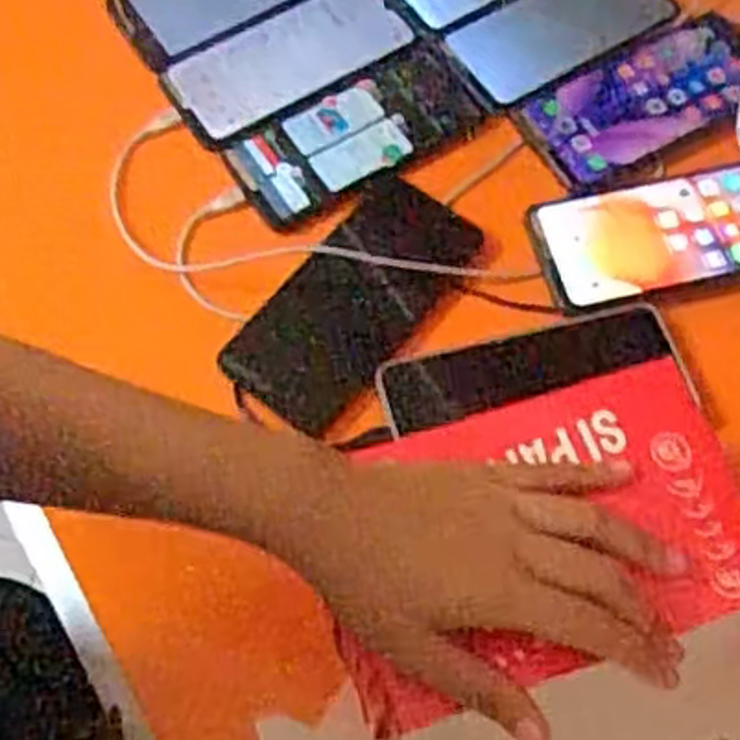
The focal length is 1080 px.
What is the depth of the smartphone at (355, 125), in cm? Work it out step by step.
Opposite edges: (244, 197), (464, 80)
Actual span parallel to the image plane ≈ 16.1 cm
Apparent span = √((464 − 244)² + (197 − 80)²) = 249 px
Distance from the camera = focal length × actual span ÷ apparent span = 1080 × 16.1 ÷ 249 = 69.8 cm
